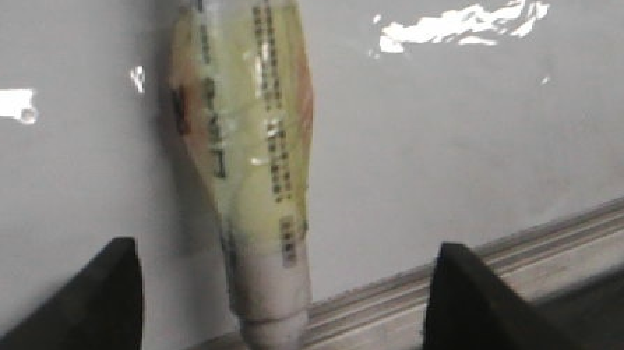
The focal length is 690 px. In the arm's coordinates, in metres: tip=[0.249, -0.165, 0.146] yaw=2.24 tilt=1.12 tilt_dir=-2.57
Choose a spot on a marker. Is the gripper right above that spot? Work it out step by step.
Marker: pixel (239, 78)
Going straight down, the gripper lands at: (270, 326)
Offset right in the picture ≈ -0.013 m
Offset up in the picture ≈ 0.028 m
Picture right, in the arm's axes = (cos(yaw), sin(yaw)) = (cos(2.24), sin(2.24)) = (-0.620, 0.784)
Picture up, in the arm's axes = (-sin(yaw), cos(yaw)) = (-0.784, -0.620)
Move = offset right × picture right + offset up × picture up = -0.013 × (-0.620, 0.784) + 0.028 × (-0.784, -0.620) = (-0.014, -0.028) m
Goal = tip + move = (0.249, -0.165) + (-0.014, -0.028) = (0.235, -0.193) m
Length of the move = √((-0.014)² + (-0.028)²) = 0.031 m
Lined up (within 0.02 m)? 0.031 ≥ 0.02, so no
